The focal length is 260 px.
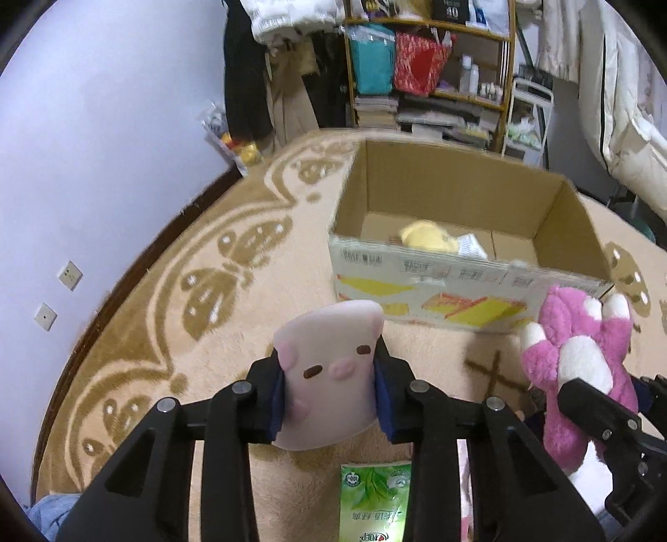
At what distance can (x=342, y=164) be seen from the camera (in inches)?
17.17

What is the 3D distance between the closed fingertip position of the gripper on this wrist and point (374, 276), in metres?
0.067

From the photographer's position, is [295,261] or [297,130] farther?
[297,130]

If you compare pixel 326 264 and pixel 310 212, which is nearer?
pixel 326 264

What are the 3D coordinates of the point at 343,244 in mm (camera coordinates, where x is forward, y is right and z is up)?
(159, 9, 17)

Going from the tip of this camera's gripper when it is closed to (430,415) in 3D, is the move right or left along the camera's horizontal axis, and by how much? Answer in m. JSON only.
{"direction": "right", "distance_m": 0.030}

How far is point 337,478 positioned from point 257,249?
0.274m

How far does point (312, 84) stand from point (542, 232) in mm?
1095

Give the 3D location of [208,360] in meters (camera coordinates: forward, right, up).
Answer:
(0.227, -0.122, -0.089)

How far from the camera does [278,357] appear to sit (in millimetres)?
101

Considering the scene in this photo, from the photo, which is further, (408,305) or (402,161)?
(402,161)

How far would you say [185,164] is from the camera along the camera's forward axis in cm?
96.8

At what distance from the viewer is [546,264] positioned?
227mm

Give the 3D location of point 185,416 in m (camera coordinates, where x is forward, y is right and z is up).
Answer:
(0.066, -0.048, -0.048)

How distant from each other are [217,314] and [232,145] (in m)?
1.003

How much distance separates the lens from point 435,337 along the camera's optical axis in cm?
22.5

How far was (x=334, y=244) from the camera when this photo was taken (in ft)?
0.534

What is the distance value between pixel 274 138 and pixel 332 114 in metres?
0.304

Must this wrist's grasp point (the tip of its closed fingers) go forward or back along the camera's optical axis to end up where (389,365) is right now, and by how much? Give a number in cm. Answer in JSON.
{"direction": "back", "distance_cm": 3.4}

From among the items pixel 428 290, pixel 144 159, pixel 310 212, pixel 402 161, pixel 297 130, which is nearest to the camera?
pixel 428 290

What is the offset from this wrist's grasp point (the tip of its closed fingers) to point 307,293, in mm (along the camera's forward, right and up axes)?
(137, -23, 13)

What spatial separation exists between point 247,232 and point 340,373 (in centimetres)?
30.0

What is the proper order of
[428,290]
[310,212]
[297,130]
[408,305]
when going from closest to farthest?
[428,290]
[408,305]
[310,212]
[297,130]

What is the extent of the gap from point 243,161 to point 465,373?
119.6 cm

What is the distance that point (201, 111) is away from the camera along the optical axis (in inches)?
35.37

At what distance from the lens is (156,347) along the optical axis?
0.250 metres

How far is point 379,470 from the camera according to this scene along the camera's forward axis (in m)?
0.139
